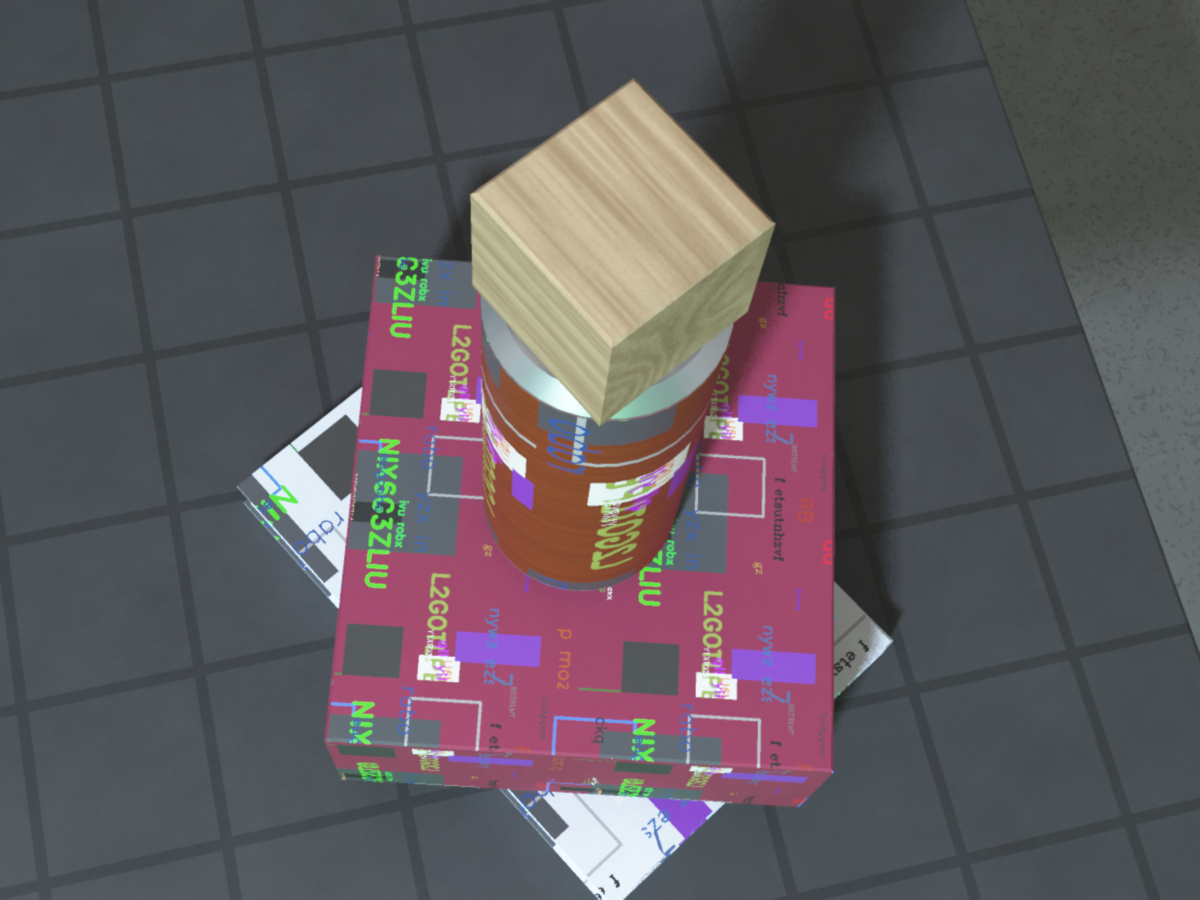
the depth at the box seen at x=622, y=658? Answer in a sentence.
=> The box seen at x=622, y=658 is at a depth of 47.3 centimeters.
Quick one: the cube seen at x=617, y=249 or point x=558, y=603, which is farther out from the camera? Answer in a sentence.
=> Between the cube seen at x=617, y=249 and point x=558, y=603, the one that lies farther from the camera is point x=558, y=603.
What's the camera depth reading for point x=646, y=625? Answer in a sentence.
=> As far as I can tell, point x=646, y=625 is 47.7 centimeters from the camera.
So is point x=474, y=659 further from the camera than 80 centimeters, would you say?
=> no
Estimate, in the real 3D scene, the distance from the cube seen at x=617, y=249 to the box seen at x=622, y=658. Answer in a sentence.
=> The vector from the cube seen at x=617, y=249 to the box seen at x=622, y=658 has a length of 17.8 centimeters.
Let me know whether point x=620, y=526 is farther from the camera than 30 centimeters.
=> yes
